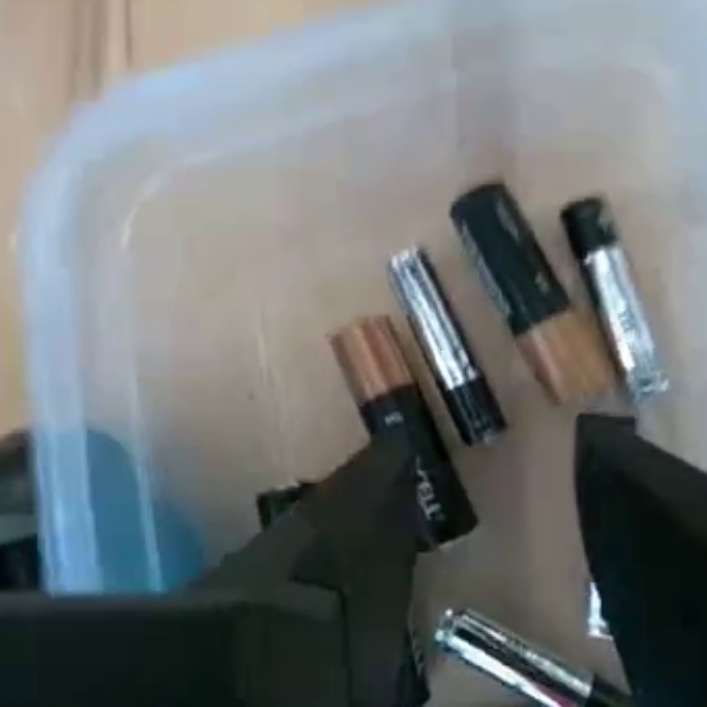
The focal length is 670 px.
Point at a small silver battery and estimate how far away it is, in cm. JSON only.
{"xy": [594, 239], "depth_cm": 14.6}
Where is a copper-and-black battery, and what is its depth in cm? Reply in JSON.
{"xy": [368, 353], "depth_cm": 14.4}
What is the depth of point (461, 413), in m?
0.144
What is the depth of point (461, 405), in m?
0.144
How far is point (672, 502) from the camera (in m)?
0.075
